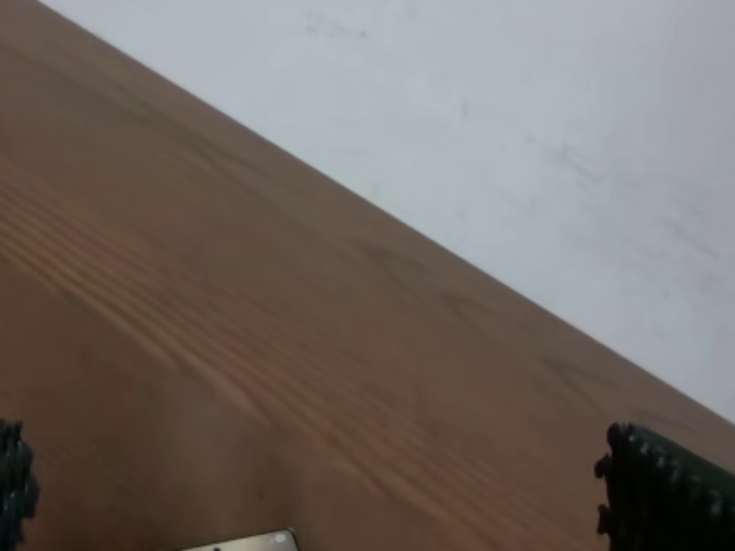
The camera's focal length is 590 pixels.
Query: How much higher or lower than the tool line is the phone, as seen by the wrist camera? [inches]
Result: down: 6.0
